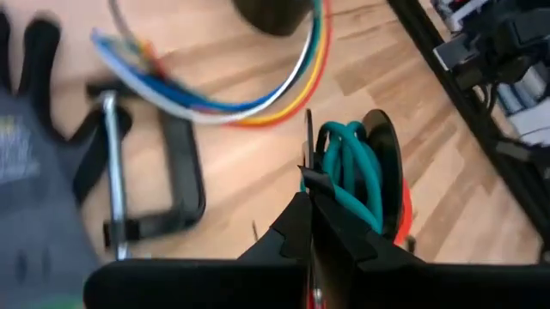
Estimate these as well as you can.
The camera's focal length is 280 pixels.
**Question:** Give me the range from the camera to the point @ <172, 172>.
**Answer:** 24.9 centimeters

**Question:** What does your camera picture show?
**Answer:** It shows a black gripper above a wooden surface holding coloured wires, a clamp, a glove and a coil of teal cord.

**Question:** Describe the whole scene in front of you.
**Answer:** I'm looking down at a wooden work surface with a dark C-clamp, a grey and black glove, and a loop of colourful wires. Near the middle, close to the black gripper, is a bundle of teal cord beside a dark, rounded piece with a red edge. A dark rail runs across the upper right, with blurry clutter beyond it.

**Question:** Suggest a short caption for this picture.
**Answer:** Gripper over a workbench with wires and a clamp

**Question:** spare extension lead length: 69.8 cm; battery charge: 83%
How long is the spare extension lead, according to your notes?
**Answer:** The spare extension lead is 69.8 cm long.

